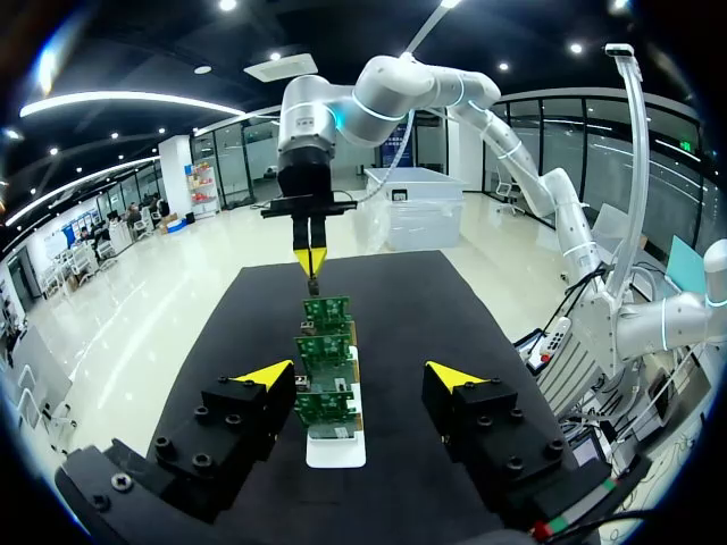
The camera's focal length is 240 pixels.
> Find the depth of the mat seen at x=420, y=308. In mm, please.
537 millimeters.
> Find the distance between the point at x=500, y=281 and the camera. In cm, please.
206.4 centimeters.
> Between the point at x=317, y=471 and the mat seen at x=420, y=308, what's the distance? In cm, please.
40.3 centimeters.
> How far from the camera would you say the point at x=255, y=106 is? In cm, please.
408.2 centimeters.
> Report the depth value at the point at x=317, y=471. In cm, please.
23.4 centimeters.
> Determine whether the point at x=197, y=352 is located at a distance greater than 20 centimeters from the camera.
Yes.
